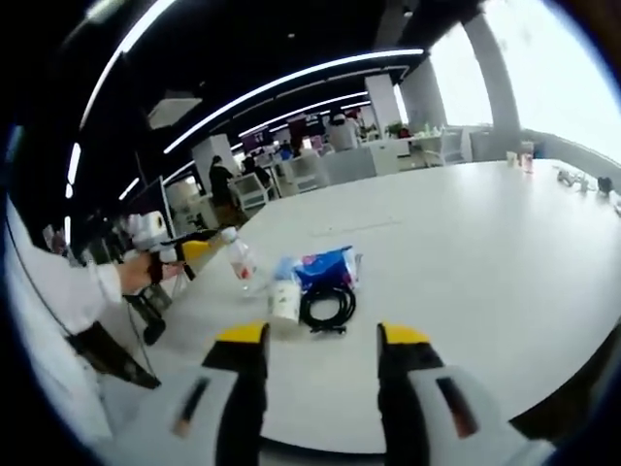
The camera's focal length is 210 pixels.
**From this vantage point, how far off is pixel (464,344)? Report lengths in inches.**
8.3in.

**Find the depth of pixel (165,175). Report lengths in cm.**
463.1cm.

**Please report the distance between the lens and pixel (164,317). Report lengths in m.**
0.471m.

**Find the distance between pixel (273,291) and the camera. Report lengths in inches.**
14.5in.

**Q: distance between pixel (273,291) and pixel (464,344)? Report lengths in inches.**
13.6in.

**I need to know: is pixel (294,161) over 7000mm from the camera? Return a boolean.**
False

